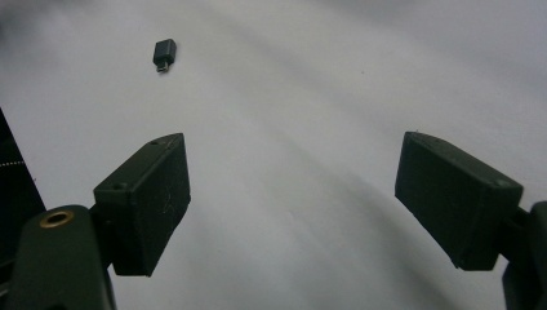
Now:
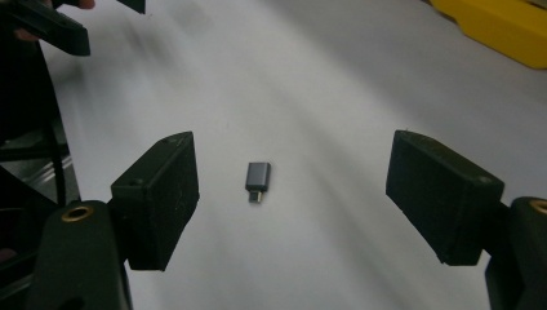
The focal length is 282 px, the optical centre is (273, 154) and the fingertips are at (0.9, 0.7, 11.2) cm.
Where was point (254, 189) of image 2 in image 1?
[161, 60]
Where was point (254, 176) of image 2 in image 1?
[160, 50]
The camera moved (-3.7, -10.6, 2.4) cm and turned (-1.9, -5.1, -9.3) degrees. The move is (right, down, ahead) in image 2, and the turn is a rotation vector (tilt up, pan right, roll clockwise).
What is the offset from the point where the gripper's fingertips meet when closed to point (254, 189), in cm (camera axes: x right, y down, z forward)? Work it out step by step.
In image 1: (161, 60)
Lens distortion: small
Corrected for the turn = (161, 60) rotated by (1.9, 5.1, 9.3) degrees = (205, 38)
Shift in y = 38 − 189 = -151 px
Pixels from centre = 38 − 154 = -116 px
Depth = (focal length × move down − pixels from centre × move ahead) / shift = (282 × (-10.6) − (-116) × 2.4) / (-151) = (-2989.2 − (-278.4)) / (-151) = -2710.8 / (-151) = 18.0 cm
Right of the camera = (x − centre x) × depth / focal length = (254 − 273) × 18.0 / 282 = -1.2 cm
Down from the camera = (y − centre y) × depth / focal length = (189 − 154) × 18.0 / 282 = 2.2 cm
From the fingertips = (right, down, depth) − fingertips = (-1.2, 2.2, 18.0) − (0.9, 0.7, 11.2) = (-2.1, 1.5, 6.8) cm
Is that point where the fingertips would close? no
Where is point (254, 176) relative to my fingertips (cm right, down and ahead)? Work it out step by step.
In image 1: (160, 50)
Lens distortion: small
Corrected for the turn = (160, 50) rotated by (1.9, 5.1, 9.3) degrees = (205, 28)
Shift in y = 28 − 176 = -148 px
Pixels from centre = 28 − 154 = -126 px
Depth = (focal length × move down − pixels from centre × move ahead) / shift = (282 × (-10.6) − (-126) × 2.4) / (-148) = (-2989.2 − (-302.4)) / (-148) = -2686.8 / (-148) = 18.2 cm
Right of the camera = (x − centre x) × depth / focal length = (254 − 273) × 18.2 / 282 = -1.2 cm
Down from the camera = (y − centre y) × depth / focal length = (176 − 154) × 18.2 / 282 = 1.4 cm
From the fingertips = (right, down, depth) − fingertips = (-1.2, 1.4, 18.2) − (0.9, 0.7, 11.2) = (-2.1, 0.7, 7.0) cm
Is that point where the fingertips would close? no
